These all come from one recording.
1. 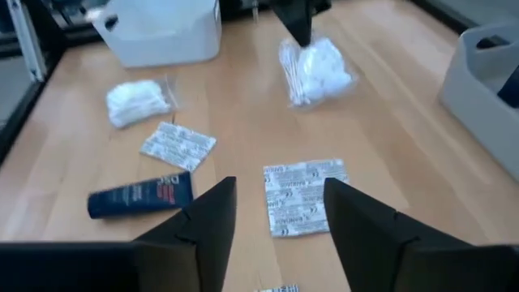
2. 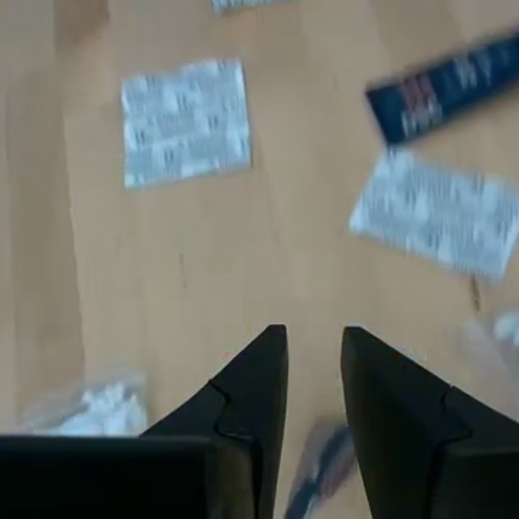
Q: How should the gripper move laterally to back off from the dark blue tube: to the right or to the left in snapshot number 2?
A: left
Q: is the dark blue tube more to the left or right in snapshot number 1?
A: left
